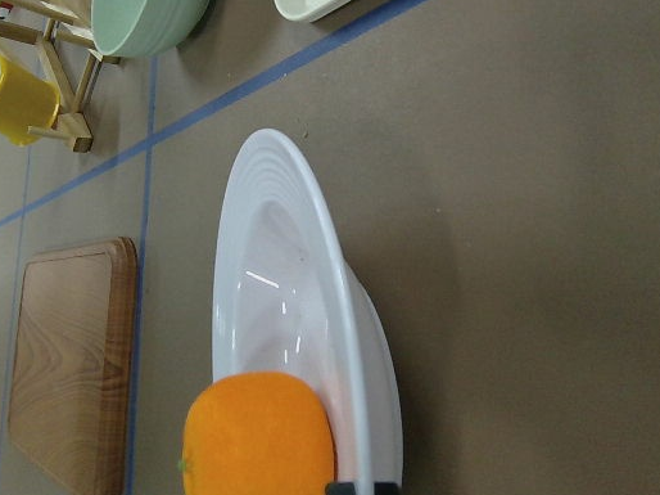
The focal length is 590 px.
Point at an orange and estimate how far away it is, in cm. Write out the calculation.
Position in the image: (258, 441)
Edge pixels: (182, 437), (333, 437)
Apparent size = 333 − 182 = 151 px
Actual size ≈ 5.6 cm
Distance = focal length × actual size ÷ apparent size = 590 × 5.6 ÷ 151 = 21.9 cm
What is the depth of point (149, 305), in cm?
44.9
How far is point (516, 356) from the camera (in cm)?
20.6
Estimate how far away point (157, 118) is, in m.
0.486
